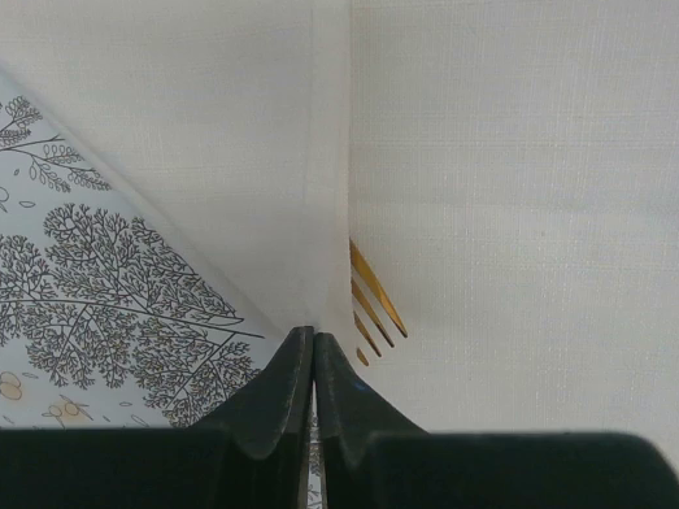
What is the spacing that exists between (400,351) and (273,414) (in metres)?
0.105

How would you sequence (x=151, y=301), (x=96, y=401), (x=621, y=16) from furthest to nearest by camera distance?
(x=96, y=401), (x=151, y=301), (x=621, y=16)

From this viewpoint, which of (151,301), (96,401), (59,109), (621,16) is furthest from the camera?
(96,401)

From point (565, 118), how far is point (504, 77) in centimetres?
2.1

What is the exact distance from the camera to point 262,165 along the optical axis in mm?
163

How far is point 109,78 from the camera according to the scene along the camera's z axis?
0.162m

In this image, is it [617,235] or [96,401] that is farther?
[96,401]

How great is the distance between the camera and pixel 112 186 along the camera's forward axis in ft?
0.583

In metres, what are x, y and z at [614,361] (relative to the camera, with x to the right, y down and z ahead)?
(0.092, 0.036, 0.172)

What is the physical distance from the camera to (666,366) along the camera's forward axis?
0.170 metres

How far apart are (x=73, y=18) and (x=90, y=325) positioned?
11.2 cm

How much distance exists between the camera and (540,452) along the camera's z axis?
33mm

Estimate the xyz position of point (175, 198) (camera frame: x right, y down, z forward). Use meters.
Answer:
(-0.056, -0.019, 0.172)

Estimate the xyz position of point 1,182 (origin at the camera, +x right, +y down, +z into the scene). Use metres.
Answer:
(-0.125, -0.027, 0.184)

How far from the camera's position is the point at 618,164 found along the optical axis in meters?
0.151

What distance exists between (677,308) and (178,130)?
16.9 centimetres

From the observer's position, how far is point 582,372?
0.574 ft

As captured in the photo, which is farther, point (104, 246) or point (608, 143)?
point (104, 246)

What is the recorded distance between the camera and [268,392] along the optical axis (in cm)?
9.4

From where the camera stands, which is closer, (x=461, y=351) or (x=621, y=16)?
(x=621, y=16)

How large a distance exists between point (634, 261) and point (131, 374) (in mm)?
189

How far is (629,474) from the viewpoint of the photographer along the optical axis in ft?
0.105

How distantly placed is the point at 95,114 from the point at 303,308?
96mm
